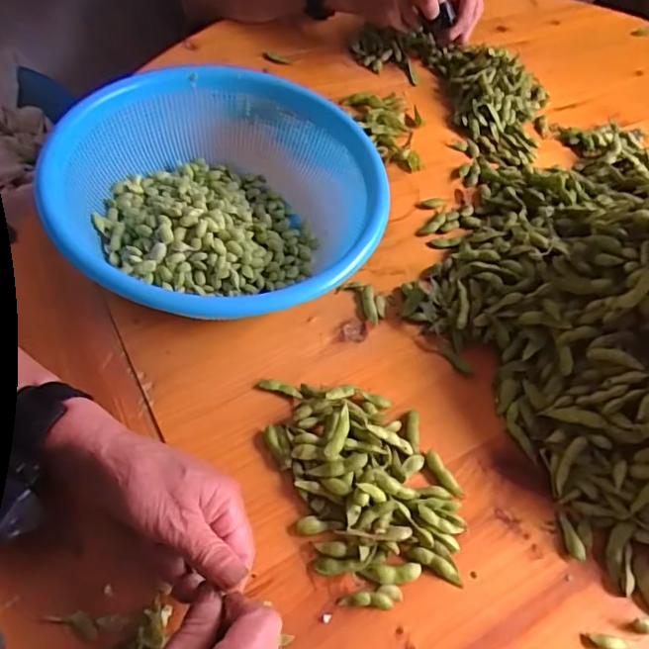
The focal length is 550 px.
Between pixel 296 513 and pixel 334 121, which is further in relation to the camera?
pixel 334 121

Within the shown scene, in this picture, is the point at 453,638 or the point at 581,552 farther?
the point at 581,552

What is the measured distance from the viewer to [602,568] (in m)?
0.427

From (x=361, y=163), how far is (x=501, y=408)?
25.9cm

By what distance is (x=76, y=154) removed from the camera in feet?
1.485

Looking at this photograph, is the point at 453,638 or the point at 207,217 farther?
the point at 207,217

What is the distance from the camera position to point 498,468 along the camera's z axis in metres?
0.463

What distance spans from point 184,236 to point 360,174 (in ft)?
0.587

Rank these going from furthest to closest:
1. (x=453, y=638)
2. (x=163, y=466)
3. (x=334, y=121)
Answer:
(x=334, y=121)
(x=453, y=638)
(x=163, y=466)

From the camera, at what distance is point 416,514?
0.419m

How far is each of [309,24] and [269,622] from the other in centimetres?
70.2

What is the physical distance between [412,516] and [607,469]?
6.51 inches

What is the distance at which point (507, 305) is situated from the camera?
1.666ft

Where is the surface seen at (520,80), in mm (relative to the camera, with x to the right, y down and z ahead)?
(256, -318, 722)

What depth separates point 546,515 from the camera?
445 mm

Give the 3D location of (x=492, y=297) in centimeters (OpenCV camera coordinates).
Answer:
(15.8, -2.6, 52.0)

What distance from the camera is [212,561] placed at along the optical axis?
0.329 metres

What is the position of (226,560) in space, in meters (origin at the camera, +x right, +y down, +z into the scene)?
(-0.058, 0.139, 0.327)

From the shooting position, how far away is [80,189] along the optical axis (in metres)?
0.472

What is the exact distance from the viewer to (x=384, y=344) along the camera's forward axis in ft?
1.667

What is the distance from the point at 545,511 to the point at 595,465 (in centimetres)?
5.5

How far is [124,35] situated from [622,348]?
97.5 centimetres

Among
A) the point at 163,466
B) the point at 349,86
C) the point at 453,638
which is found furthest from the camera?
the point at 349,86
